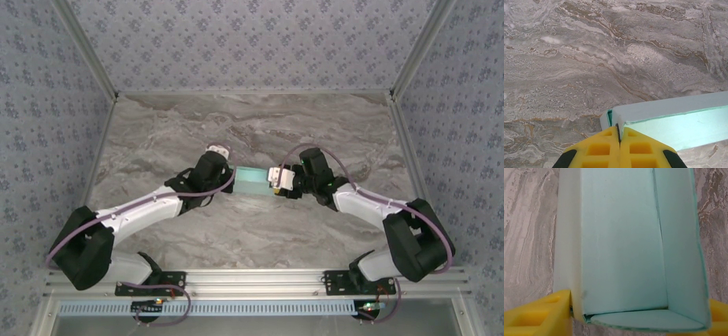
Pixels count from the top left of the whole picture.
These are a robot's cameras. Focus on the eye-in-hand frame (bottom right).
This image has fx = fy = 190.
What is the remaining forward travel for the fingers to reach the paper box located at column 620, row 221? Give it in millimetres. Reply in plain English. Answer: Along the tool axis, the paper box located at column 620, row 221 sits beyond the tool tip by 7 millimetres.
